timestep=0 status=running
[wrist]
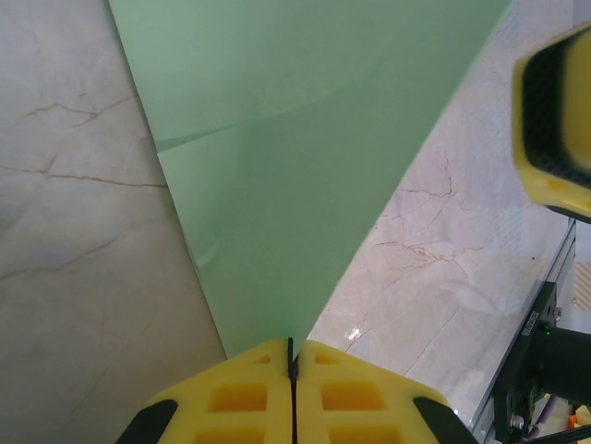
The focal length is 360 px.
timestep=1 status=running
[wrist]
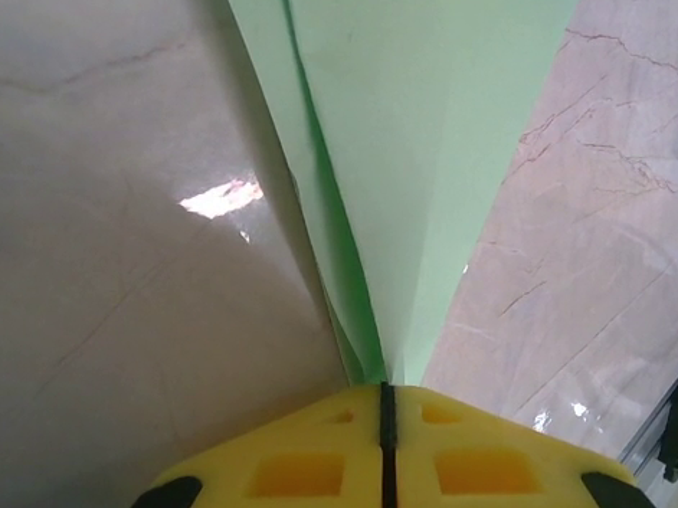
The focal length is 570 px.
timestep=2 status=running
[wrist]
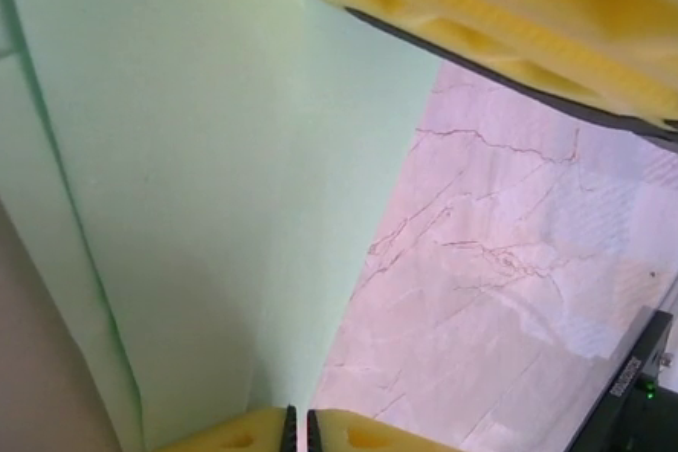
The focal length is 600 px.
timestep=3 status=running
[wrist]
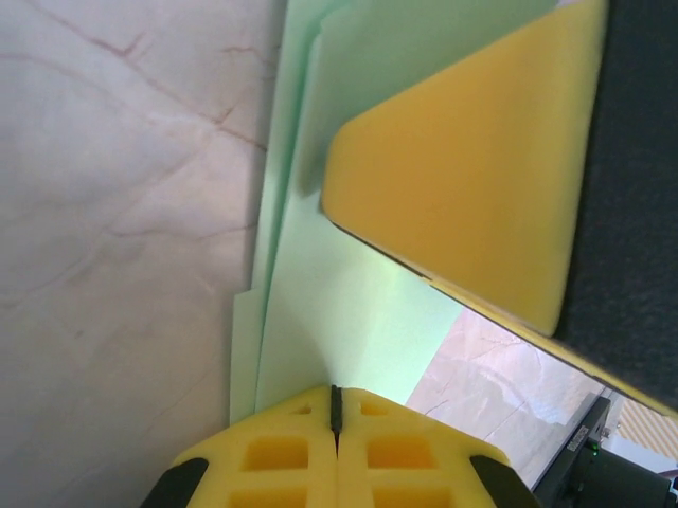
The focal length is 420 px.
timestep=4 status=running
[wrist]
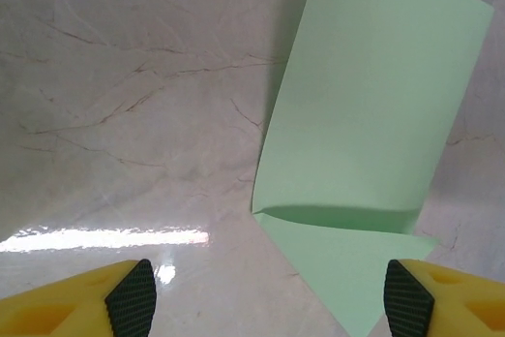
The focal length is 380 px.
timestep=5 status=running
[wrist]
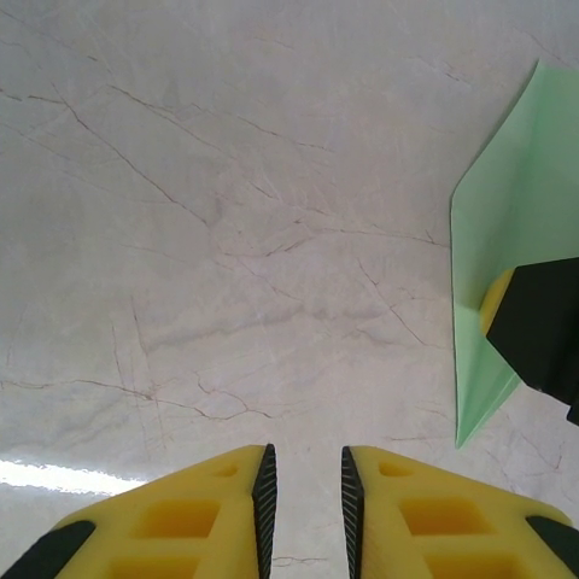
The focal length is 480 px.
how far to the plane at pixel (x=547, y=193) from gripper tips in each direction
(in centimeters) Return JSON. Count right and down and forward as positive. {"right_cm": 14, "down_cm": 0, "forward_cm": 20}
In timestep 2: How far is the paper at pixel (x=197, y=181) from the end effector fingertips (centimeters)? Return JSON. {"estimate_cm": 5}
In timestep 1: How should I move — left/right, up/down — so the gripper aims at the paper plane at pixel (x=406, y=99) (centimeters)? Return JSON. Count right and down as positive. {"right_cm": 0, "down_cm": -5}
